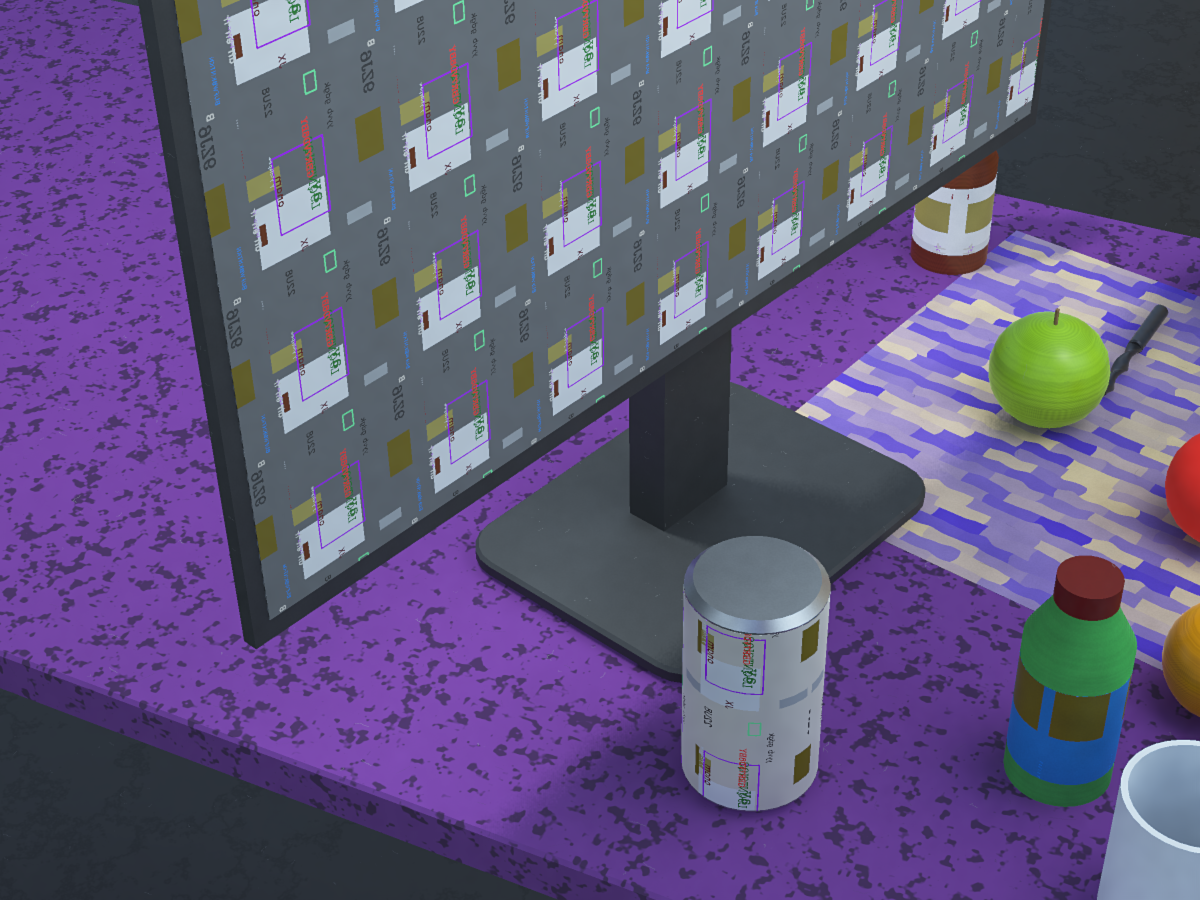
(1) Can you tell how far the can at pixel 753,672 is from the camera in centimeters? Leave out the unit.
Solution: 90
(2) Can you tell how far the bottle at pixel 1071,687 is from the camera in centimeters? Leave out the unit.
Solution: 91
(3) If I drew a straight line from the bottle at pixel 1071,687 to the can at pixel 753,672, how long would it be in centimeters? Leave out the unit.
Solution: 15
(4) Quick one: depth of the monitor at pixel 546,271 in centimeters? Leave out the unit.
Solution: 92
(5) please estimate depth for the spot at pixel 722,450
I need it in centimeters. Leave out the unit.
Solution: 112
